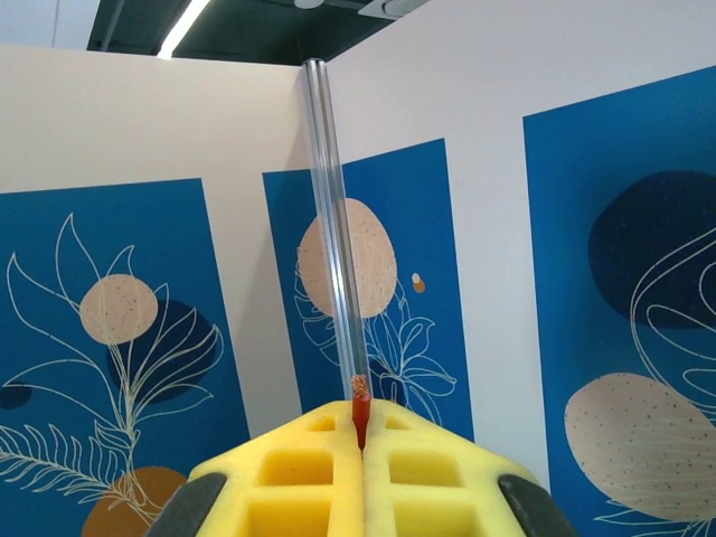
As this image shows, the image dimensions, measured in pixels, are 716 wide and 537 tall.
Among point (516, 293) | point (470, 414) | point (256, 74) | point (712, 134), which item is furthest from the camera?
point (256, 74)

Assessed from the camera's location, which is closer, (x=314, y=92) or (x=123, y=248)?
(x=123, y=248)

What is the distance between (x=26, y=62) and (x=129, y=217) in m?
0.229

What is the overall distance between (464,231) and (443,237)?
4.3 centimetres

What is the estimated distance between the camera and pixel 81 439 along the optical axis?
0.618 metres

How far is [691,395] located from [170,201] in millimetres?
713

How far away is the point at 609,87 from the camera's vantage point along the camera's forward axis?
0.449 m

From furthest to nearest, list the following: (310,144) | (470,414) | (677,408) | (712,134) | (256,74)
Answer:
(310,144) > (256,74) > (470,414) > (677,408) > (712,134)

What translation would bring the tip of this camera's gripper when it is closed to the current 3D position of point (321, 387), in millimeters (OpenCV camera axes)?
(-68, 199, 765)

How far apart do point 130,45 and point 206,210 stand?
344.9 cm

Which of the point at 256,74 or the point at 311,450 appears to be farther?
the point at 256,74

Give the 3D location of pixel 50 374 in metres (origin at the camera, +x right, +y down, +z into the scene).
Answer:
(-0.417, 0.145, 0.595)

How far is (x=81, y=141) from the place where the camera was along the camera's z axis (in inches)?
23.97

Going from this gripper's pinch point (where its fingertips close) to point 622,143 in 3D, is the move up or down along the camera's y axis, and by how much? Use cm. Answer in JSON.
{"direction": "up", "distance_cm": 16.2}

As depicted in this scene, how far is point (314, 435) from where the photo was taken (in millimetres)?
76

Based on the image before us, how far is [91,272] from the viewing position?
0.621 meters

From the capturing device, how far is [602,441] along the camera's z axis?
20.68 inches

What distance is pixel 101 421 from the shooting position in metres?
0.633

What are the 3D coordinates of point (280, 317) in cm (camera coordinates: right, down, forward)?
(-13.7, 8.9, 80.2)

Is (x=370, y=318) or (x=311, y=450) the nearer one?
(x=311, y=450)

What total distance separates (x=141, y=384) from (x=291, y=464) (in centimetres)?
68.5

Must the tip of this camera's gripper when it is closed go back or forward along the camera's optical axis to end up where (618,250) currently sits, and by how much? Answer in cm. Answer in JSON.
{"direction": "forward", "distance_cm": 37.7}

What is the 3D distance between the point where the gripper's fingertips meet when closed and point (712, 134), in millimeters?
462

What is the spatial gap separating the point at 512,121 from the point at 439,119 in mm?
120

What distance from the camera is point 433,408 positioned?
75.3 centimetres

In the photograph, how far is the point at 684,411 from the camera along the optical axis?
1.474 ft

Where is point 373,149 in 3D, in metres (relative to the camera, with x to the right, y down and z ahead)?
(0.030, -0.203, 0.750)
